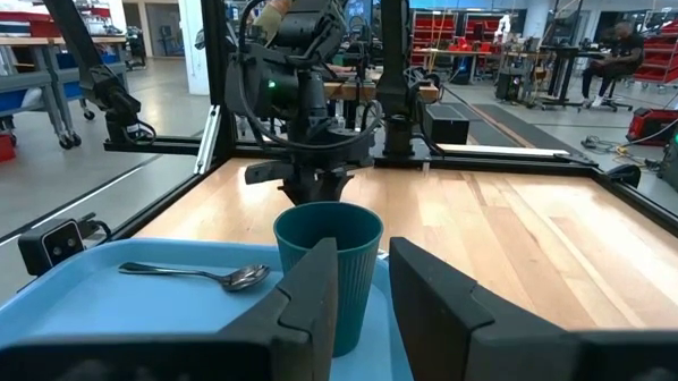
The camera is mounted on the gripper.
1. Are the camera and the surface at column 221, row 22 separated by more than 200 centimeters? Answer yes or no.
No
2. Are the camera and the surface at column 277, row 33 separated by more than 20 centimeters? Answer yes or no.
Yes
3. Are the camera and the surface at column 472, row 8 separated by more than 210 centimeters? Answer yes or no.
Yes
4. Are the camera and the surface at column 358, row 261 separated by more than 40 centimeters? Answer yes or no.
No
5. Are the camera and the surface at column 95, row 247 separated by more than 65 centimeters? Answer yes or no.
No
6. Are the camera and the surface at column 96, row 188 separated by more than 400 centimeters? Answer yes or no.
No
